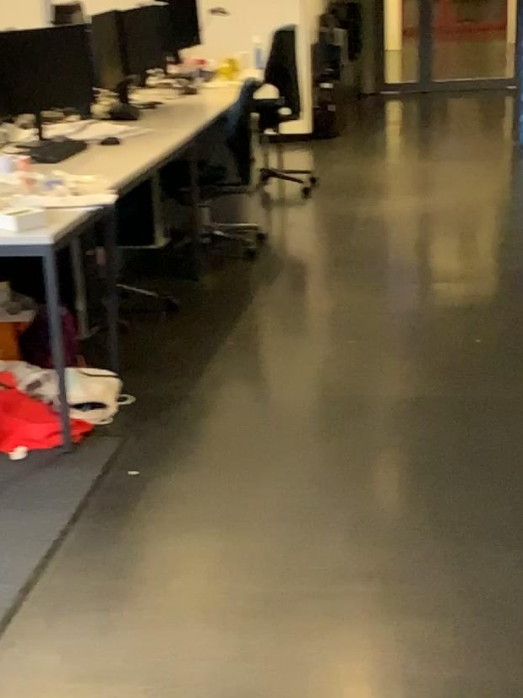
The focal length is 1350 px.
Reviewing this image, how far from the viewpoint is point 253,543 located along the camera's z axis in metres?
3.64

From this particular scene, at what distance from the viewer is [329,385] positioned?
16.0ft

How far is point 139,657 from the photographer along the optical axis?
308 cm

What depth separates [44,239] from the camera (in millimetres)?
4299

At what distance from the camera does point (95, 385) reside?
4728 mm

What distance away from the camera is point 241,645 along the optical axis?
312cm

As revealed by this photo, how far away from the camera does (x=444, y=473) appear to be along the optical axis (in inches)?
159

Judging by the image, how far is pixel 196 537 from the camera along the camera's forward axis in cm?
369

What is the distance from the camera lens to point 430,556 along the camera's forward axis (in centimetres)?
352
